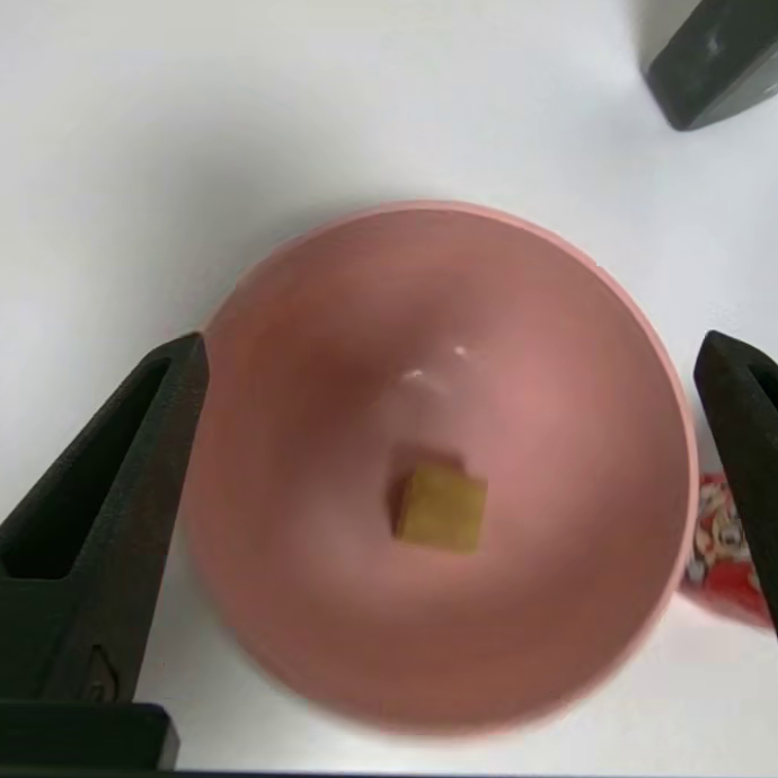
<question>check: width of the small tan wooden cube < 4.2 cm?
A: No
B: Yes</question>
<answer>B</answer>
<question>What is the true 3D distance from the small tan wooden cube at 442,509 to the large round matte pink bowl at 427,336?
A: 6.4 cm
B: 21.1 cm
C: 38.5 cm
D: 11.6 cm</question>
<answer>A</answer>
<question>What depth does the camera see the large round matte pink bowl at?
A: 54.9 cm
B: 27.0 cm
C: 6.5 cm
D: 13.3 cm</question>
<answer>B</answer>
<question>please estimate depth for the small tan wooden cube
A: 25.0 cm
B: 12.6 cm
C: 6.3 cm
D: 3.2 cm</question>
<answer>A</answer>
